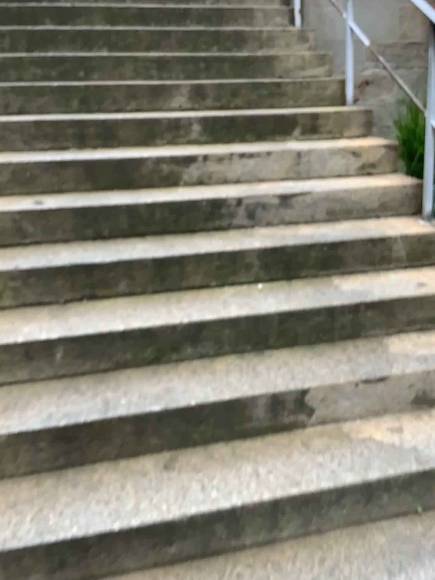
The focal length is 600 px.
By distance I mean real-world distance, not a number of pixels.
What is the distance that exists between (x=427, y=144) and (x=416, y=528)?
76.4 inches

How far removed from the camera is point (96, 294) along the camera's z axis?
95.6 inches

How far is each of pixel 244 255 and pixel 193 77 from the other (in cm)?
157

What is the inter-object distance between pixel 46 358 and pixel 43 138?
4.57 ft

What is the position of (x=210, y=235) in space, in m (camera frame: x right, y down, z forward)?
(-0.03, -0.25, 2.78)

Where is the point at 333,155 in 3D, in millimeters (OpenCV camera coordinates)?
(645, -751, 3292)

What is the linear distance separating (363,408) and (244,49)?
2.77m

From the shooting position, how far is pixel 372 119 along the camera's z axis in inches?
140

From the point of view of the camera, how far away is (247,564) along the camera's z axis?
1.82 metres

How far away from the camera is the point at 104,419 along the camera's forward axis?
2.01 metres

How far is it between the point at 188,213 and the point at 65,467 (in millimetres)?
1336

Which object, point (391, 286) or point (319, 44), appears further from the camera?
point (319, 44)

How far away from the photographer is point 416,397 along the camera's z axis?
7.33 feet

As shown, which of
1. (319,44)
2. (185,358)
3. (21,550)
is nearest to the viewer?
(21,550)

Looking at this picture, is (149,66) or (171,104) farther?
(149,66)

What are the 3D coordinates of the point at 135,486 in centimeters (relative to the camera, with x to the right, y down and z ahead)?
(-25, 61, 189)

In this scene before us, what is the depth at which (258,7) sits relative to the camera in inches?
175

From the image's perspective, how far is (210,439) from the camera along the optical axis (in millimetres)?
2095

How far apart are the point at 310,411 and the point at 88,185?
153 centimetres

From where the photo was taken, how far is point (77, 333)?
224cm

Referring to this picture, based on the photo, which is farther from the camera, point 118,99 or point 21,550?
point 118,99

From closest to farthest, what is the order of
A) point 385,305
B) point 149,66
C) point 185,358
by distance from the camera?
point 185,358, point 385,305, point 149,66

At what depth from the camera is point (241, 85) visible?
371 centimetres
